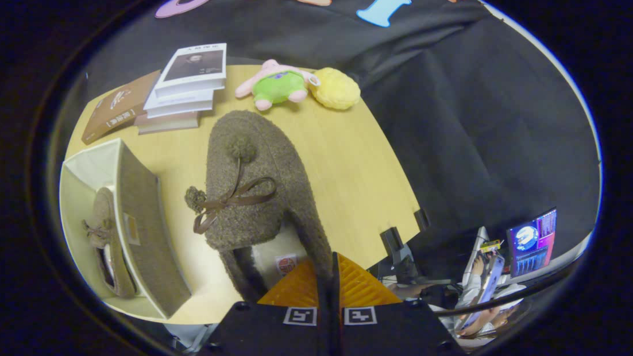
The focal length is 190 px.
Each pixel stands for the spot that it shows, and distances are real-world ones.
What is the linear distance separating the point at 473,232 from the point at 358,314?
116.3 cm

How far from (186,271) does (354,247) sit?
365 millimetres

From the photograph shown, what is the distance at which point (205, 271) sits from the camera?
26.3 centimetres

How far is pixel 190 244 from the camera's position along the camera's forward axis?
0.273 m

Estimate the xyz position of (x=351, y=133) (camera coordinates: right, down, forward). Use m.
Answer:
(0.107, -0.158, 0.560)

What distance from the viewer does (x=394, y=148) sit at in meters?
1.097

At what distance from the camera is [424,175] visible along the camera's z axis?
98.0 centimetres

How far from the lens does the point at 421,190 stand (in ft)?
3.378

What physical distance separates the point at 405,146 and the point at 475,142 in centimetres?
43.9

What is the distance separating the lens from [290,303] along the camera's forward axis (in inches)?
2.94

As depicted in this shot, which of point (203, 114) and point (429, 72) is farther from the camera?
point (429, 72)

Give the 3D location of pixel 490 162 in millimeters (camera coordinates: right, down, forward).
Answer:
(842, -100, 624)

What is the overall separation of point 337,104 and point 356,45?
47.0 centimetres

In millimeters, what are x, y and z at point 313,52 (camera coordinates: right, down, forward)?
(-26, -641, 659)

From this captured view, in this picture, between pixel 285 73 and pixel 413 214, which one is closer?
pixel 285 73

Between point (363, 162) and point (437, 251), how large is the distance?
1041mm

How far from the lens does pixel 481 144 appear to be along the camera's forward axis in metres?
0.643

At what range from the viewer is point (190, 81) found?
0.293 metres

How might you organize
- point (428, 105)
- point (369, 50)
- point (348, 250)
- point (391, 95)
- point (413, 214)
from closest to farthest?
1. point (348, 250)
2. point (413, 214)
3. point (369, 50)
4. point (428, 105)
5. point (391, 95)

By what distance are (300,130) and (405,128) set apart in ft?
2.551

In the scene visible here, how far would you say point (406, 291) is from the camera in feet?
2.886

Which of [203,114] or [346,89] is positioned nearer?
[203,114]

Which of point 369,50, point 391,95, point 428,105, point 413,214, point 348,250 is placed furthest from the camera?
point 391,95
